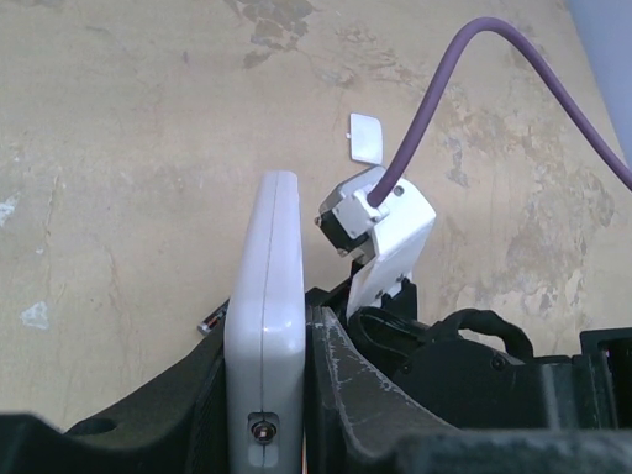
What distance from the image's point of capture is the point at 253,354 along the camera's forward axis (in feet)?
0.334

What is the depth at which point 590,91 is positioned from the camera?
759 mm

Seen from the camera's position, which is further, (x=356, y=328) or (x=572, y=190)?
(x=572, y=190)

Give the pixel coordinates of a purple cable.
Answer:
(442, 77)

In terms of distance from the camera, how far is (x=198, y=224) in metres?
0.402

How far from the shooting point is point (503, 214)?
588 mm

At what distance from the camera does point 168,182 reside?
1.307 feet

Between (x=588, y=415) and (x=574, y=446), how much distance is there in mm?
190

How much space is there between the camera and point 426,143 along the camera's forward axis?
553mm

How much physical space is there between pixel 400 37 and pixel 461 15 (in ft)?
0.404

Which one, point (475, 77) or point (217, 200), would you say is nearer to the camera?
point (217, 200)

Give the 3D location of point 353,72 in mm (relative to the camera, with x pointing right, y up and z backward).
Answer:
(37, 165, -529)

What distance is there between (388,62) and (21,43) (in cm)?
34.6

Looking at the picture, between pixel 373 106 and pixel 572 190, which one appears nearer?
pixel 373 106

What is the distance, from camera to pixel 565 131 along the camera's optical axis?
703mm

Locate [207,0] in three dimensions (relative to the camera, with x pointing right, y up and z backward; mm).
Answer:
(-95, 208, -461)

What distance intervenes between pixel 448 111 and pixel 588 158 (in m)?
0.262

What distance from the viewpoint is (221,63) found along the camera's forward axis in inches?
17.75
